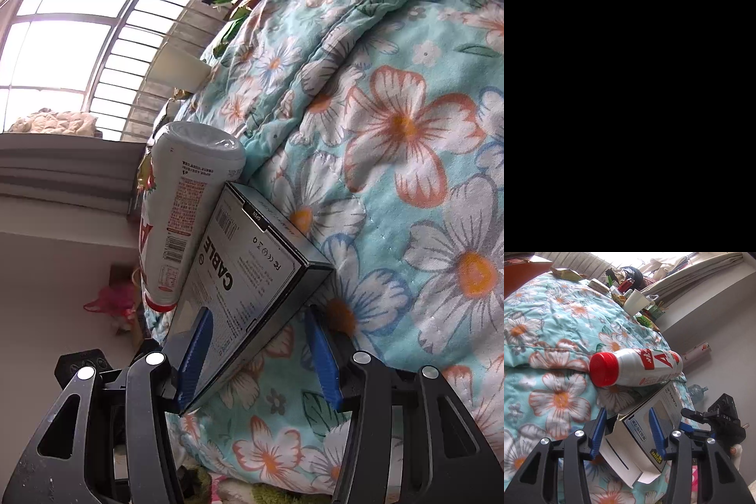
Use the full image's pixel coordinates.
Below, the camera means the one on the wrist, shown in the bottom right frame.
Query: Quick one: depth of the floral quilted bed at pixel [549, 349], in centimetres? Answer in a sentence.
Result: The estimated depth of the floral quilted bed at pixel [549, 349] from the camera is 10.8 centimetres.
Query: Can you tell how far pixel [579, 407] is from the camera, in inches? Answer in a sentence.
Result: Pixel [579, 407] has a depth from the camera of 4.4 inches.
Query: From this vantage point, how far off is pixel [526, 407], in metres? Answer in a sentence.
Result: Looking through the camera, pixel [526, 407] is about 0.071 metres away.
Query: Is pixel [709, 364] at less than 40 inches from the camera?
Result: Nope
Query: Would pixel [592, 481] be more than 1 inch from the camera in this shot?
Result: Yep
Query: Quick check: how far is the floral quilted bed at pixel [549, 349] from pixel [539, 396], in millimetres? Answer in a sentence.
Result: The Euclidean distance from the floral quilted bed at pixel [549, 349] to pixel [539, 396] measures 55 millimetres.
